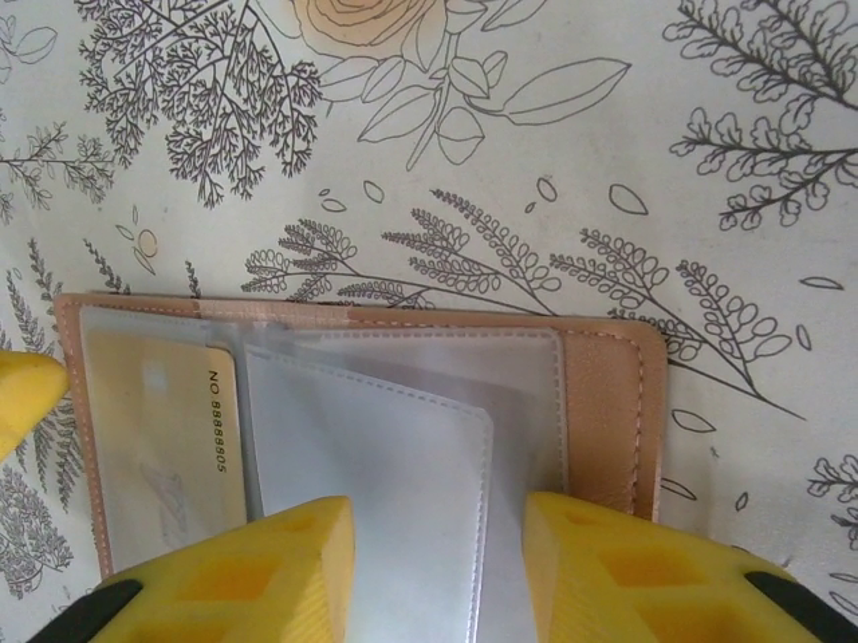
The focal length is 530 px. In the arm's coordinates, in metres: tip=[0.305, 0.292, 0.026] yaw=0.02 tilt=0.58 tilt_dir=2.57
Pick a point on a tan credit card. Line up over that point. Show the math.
Tan credit card: pixel (162, 395)
Where the gripper would land: (463, 496)
Offset right in the picture ≈ -0.081 m
Offset up in the picture ≈ 0.013 m
Picture right, in the arm's axes = (cos(yaw), sin(yaw)) = (cos(0.02), sin(0.02)) = (1.000, 0.020)
Picture up, in the arm's axes = (-sin(yaw), cos(yaw)) = (-0.020, 1.000)
Move = offset right × picture right + offset up × picture up = -0.081 × (1.000, 0.020) + 0.013 × (-0.020, 1.000) = (-0.081, 0.011) m
New position = tip + move = (0.305, 0.292) + (-0.081, 0.011) = (0.224, 0.303) m
Length of the move = √((-0.081)² + 0.011²) = 0.082 m
Lined up before the move (within 0.02 m)? 0.082 ≥ 0.02, so no
